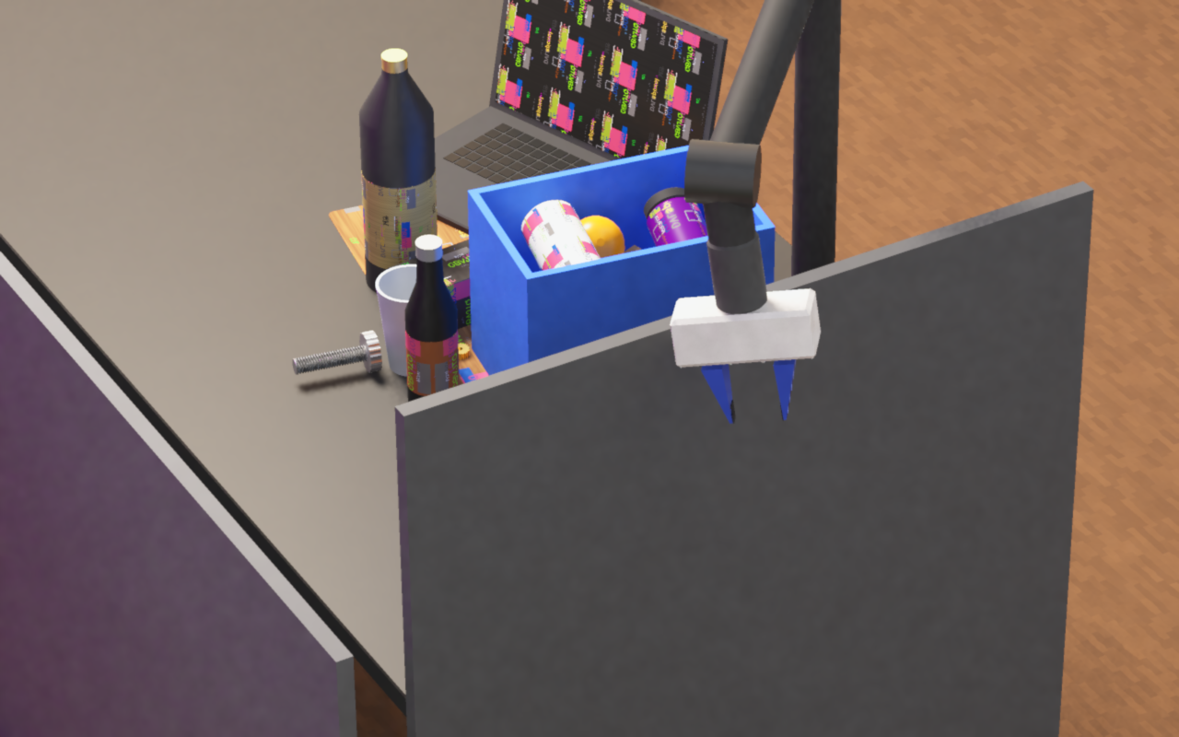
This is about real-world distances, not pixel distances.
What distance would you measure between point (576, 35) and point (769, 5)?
3.231 feet

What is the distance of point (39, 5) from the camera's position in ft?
20.038

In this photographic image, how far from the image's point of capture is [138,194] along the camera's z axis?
5.714 m

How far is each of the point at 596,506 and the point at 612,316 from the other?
1.441ft

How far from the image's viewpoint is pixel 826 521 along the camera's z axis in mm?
5016

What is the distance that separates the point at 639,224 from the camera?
5401 millimetres

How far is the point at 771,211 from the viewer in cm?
694.6

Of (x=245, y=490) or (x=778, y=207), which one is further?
(x=778, y=207)

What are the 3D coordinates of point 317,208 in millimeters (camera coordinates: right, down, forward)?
(-336, -197, 5684)

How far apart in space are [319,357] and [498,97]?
62.5cm

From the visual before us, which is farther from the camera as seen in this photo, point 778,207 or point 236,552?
point 778,207

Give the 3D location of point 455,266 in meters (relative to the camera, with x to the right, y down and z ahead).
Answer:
(-0.159, -0.120, 5.449)

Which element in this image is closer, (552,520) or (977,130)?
(552,520)

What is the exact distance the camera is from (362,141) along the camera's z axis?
5.421m

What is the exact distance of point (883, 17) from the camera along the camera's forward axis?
742.8 centimetres

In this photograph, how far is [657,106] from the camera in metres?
5.676

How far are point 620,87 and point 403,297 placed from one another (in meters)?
0.490

